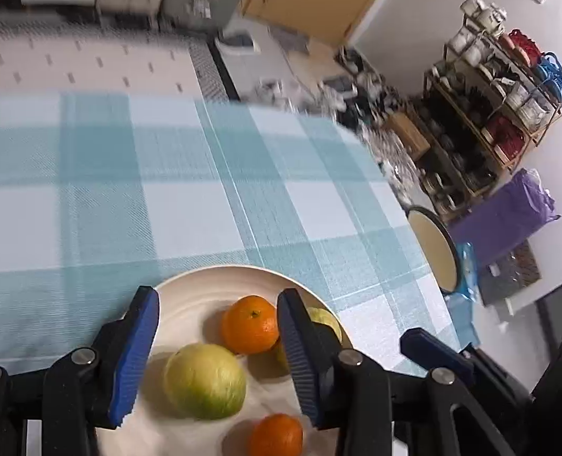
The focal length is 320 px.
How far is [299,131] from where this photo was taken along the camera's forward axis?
476 millimetres

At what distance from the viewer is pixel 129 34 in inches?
49.94

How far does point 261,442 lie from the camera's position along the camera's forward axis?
0.632ft

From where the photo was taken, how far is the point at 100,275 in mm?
226

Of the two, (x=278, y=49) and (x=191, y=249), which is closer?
(x=191, y=249)

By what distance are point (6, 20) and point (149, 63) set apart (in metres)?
0.86

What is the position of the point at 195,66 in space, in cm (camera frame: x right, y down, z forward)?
(-38.9, -77.9, 137.3)

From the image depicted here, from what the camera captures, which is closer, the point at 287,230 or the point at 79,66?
the point at 287,230

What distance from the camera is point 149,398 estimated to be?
0.20m

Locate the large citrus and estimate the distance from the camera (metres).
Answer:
(205, 381), 0.176 metres

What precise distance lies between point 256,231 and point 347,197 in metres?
0.17

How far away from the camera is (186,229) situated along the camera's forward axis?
0.29 metres

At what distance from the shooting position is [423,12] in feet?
6.61

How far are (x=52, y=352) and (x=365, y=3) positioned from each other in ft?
10.10

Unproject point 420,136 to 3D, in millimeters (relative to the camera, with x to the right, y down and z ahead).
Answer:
(889, -545, 1818)

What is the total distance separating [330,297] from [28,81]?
49.97 inches

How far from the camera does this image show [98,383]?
0.217ft

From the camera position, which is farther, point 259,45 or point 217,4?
point 259,45
